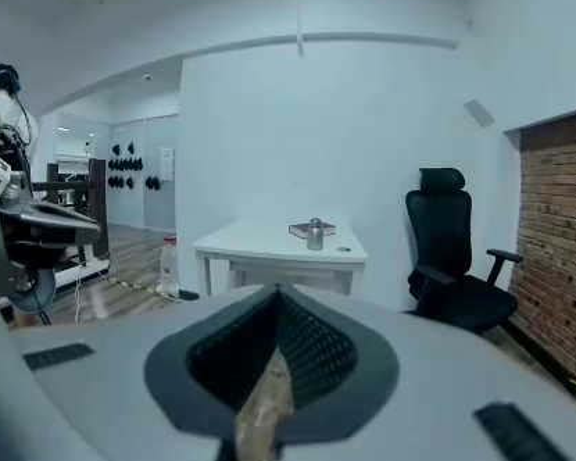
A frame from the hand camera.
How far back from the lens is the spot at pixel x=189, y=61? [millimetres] 1318 millimetres
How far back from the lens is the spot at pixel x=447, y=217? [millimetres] 1233 millimetres
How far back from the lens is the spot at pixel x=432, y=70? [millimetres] 1101 millimetres
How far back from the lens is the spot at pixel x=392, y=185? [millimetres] 1362 millimetres
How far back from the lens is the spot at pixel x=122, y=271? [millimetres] 2247 millimetres
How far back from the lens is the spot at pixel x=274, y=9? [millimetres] 1078 millimetres
